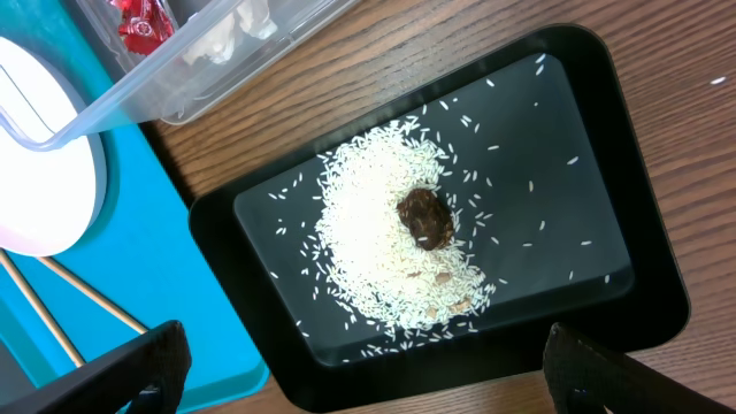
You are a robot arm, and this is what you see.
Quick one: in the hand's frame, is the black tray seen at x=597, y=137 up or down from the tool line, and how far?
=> 1.8 cm up
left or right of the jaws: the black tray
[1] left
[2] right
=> 2
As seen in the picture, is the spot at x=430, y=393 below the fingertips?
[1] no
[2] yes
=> 2
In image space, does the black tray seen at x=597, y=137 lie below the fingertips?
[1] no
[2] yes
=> 1
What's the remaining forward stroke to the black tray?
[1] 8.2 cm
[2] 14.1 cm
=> 2
